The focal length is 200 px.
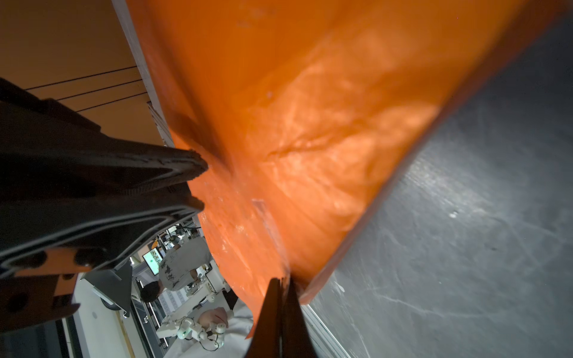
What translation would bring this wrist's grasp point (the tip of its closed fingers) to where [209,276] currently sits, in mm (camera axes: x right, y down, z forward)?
(-373, 463, 971)

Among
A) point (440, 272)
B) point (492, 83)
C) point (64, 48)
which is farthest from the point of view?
point (64, 48)

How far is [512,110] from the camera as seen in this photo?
71mm

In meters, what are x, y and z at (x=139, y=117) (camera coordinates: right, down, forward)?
(-0.450, -0.165, 0.640)

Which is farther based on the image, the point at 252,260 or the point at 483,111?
the point at 252,260

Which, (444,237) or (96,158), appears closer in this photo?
(96,158)

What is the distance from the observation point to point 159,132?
2.309 ft

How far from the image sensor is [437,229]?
0.110m

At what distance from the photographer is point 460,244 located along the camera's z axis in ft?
0.341

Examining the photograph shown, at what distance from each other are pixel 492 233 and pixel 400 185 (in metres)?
0.041

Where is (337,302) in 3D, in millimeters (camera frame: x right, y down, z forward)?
(69, 147, 243)

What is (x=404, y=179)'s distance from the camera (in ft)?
0.365

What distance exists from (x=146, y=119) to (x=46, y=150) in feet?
2.298

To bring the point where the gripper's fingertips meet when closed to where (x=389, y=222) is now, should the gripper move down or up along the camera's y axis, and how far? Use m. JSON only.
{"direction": "up", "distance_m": 0.020}

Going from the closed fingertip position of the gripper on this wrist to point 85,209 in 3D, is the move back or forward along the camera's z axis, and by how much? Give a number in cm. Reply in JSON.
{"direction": "back", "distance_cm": 2.3}

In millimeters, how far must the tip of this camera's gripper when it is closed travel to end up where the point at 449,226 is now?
93

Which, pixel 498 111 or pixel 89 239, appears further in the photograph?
pixel 89 239

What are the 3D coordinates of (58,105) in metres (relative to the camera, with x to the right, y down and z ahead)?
(-0.122, -0.035, 0.110)

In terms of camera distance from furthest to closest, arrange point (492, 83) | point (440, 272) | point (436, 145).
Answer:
1. point (440, 272)
2. point (436, 145)
3. point (492, 83)

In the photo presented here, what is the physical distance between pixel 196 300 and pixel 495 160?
4.277 ft

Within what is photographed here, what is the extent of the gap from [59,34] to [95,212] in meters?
0.613

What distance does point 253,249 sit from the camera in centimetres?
12.4

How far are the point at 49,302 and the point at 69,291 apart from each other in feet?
0.034

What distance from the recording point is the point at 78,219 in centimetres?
7.0

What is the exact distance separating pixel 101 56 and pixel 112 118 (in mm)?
163

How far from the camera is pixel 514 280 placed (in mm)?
93

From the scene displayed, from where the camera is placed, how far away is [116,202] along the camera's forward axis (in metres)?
0.074
